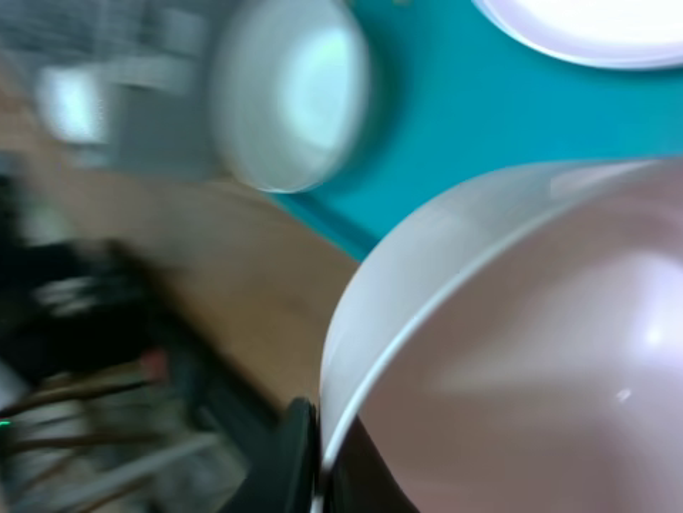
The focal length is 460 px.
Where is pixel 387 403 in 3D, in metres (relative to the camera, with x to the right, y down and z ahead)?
(0.011, 0.037, 0.116)

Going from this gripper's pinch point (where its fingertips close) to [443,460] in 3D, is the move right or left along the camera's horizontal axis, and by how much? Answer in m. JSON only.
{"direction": "right", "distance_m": 0.032}

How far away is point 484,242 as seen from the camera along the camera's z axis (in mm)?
69

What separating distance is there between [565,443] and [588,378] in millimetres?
19

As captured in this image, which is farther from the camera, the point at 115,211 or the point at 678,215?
the point at 115,211

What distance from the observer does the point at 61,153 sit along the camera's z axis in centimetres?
65.0

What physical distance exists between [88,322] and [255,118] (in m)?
0.24

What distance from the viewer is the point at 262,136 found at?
0.32 m

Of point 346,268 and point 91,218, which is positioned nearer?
point 346,268

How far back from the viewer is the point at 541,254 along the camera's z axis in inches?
4.56

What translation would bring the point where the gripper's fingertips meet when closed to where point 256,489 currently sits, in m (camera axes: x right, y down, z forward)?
(-0.006, -0.004, -0.035)

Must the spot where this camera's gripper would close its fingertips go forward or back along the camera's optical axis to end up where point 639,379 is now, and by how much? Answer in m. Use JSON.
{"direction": "forward", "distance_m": 0.027}

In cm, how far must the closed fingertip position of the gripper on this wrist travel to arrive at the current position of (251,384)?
32.5

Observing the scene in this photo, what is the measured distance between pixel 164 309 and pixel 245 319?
0.11 metres

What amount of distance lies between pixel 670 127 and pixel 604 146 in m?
0.03

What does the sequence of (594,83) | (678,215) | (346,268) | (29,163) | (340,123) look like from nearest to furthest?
(678,215) → (594,83) → (340,123) → (346,268) → (29,163)

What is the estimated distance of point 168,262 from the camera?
47.6cm

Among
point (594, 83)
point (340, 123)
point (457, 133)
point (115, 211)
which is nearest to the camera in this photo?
point (594, 83)

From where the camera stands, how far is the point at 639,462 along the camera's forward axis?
0.12 m

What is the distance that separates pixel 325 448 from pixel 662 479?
3.93 inches

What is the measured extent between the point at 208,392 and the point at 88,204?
345 millimetres

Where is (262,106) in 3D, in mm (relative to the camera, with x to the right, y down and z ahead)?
(-56, -106, 324)

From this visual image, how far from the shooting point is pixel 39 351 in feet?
1.22

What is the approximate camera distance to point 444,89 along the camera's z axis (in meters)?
0.26

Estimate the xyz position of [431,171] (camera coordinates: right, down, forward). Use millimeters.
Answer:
(52, -49, 268)

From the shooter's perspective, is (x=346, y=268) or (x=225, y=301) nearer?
(x=346, y=268)

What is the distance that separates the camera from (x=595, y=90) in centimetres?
21.2
